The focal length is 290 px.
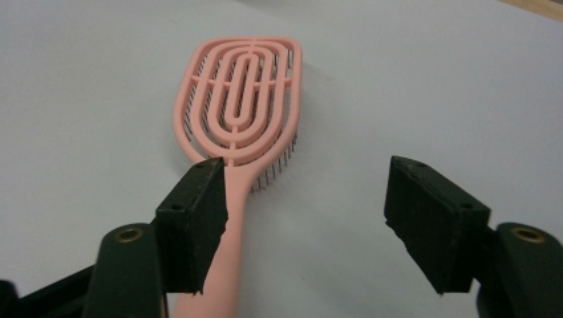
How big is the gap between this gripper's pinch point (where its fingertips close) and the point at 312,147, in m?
0.081

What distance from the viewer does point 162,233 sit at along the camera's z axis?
68 mm

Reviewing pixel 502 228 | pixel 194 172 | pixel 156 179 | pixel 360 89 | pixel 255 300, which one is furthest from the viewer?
pixel 360 89

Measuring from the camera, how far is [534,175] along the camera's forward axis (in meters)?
0.188

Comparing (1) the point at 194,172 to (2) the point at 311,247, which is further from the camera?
(2) the point at 311,247

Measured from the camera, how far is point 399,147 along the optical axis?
195 millimetres

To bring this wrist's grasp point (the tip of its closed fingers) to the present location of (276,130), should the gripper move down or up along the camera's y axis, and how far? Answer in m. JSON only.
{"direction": "up", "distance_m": 0.022}

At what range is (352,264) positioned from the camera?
153mm

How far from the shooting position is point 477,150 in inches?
7.75

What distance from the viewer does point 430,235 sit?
0.246 feet

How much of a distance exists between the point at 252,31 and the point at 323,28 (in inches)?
2.52

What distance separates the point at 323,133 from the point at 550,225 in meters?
0.145

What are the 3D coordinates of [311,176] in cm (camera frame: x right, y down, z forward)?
(1.9, 1.1, 18.0)

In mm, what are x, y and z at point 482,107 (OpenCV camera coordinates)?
(154, -39, 218)

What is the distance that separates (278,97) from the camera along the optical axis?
16.6 centimetres

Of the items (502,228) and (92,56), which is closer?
(502,228)

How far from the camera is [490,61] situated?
0.249 m

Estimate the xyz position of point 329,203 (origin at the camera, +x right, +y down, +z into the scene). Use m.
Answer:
(0.029, 0.027, 0.171)

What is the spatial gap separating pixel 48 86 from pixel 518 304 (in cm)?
27.5

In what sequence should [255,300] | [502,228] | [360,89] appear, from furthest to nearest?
1. [360,89]
2. [255,300]
3. [502,228]

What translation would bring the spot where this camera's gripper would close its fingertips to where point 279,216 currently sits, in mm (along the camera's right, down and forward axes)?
(-10, 27, 53)

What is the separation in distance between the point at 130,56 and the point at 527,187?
11.80 inches

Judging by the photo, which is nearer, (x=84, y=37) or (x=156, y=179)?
(x=156, y=179)

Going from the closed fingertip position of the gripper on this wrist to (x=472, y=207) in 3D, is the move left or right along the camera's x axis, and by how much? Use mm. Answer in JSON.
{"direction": "right", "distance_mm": 36}

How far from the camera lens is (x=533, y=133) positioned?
0.680 ft
